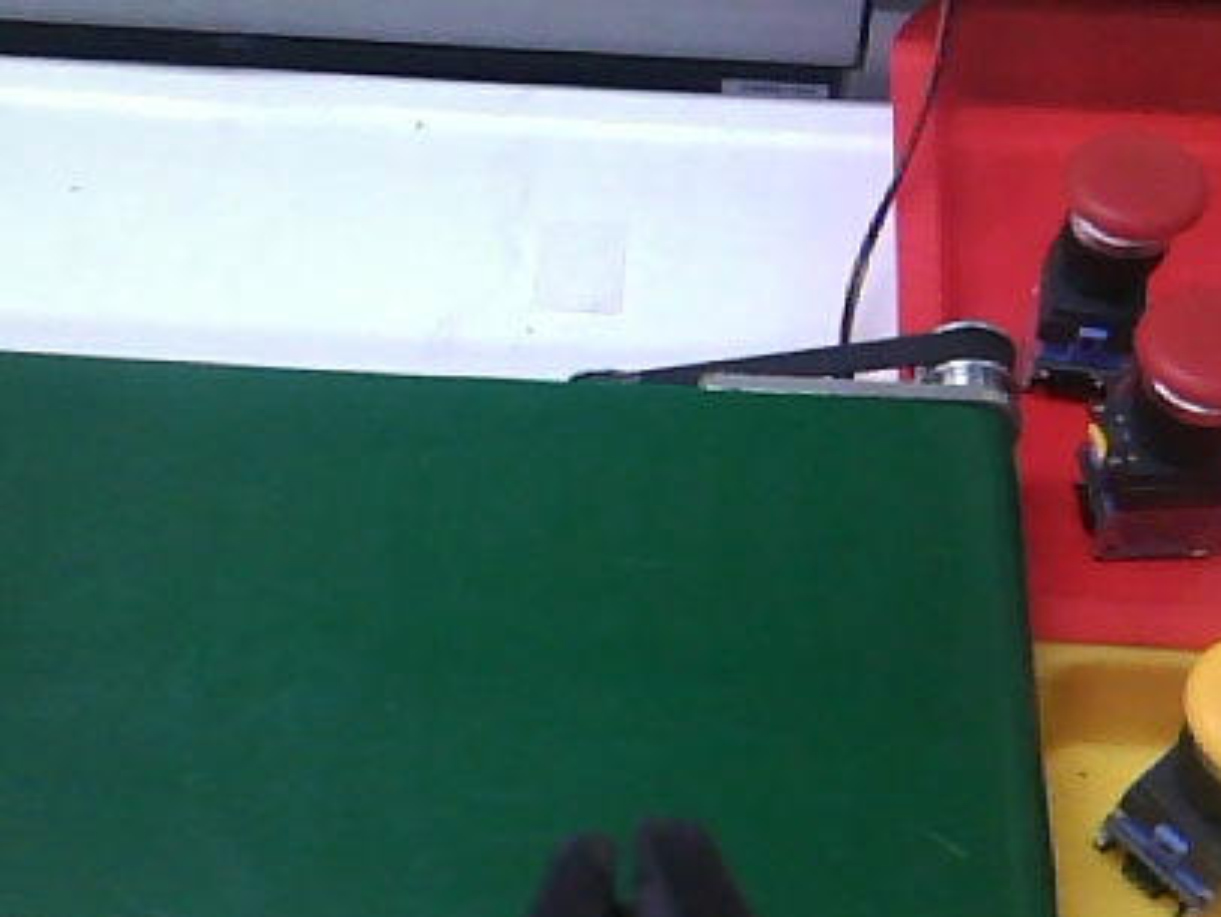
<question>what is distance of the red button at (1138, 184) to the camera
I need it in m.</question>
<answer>Approximately 0.394 meters</answer>
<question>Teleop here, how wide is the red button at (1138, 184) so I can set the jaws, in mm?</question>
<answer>Approximately 36 millimeters</answer>
